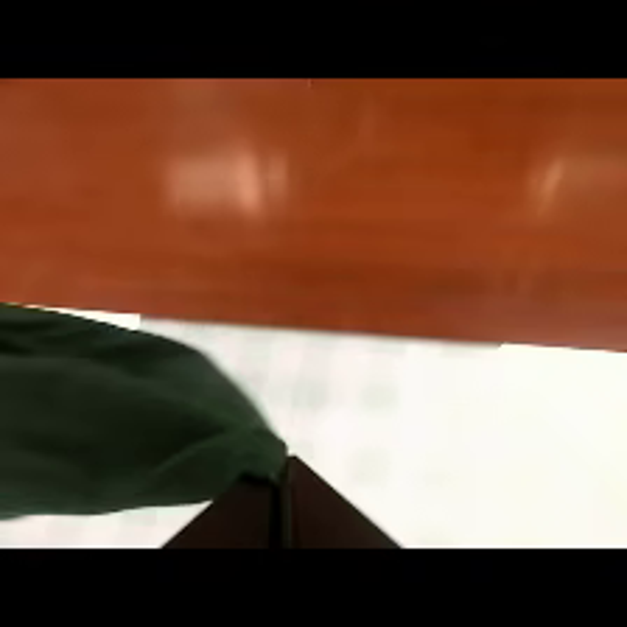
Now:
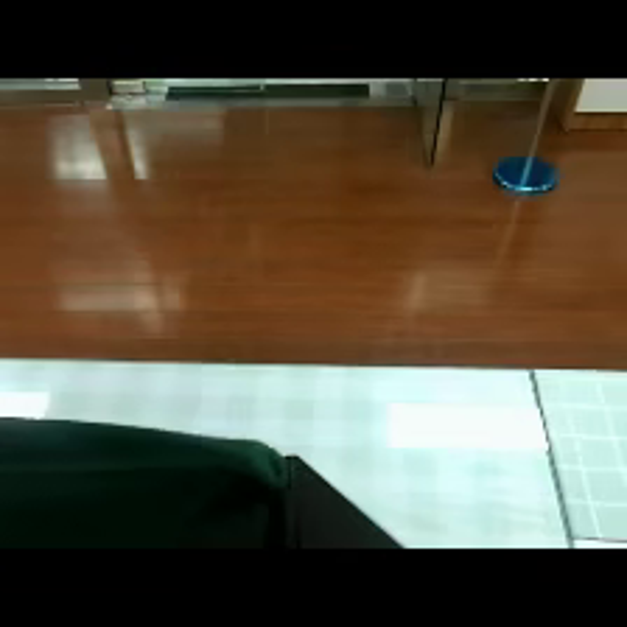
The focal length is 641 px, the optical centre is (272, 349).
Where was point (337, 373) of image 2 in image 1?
[435, 357]
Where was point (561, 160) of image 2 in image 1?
out of view
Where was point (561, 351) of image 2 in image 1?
out of view
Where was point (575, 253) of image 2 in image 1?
out of view
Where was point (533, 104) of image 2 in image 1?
out of view
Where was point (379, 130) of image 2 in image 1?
out of view
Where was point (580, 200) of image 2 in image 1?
out of view
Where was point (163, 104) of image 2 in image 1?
out of view
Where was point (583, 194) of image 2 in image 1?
out of view
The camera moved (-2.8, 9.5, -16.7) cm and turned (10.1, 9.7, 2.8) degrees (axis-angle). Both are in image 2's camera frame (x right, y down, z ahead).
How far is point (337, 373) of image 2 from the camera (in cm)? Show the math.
Match in image 1: (435, 357)
Lens distortion: small
With the camera's turn undone = (435, 357) rotated by (-10.1, -9.7, -2.8) degrees = (328, 464)
Disparity in y = 464 - 373 = 91 px
Pixels from centre = 464 - 349 = 115 px
Depth = (focal length · move down - pixels from centre · move ahead) / disparity = (641 · 9.5 - 115 · (-16.7)) / 91 = (6089.5 - (-1920.5)) / 91 = 8010 / 91 = 88.0 cm
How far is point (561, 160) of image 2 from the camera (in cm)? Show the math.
Match in image 1: out of view, so can't triangulate
Estimated depth ≈ 125.9 cm
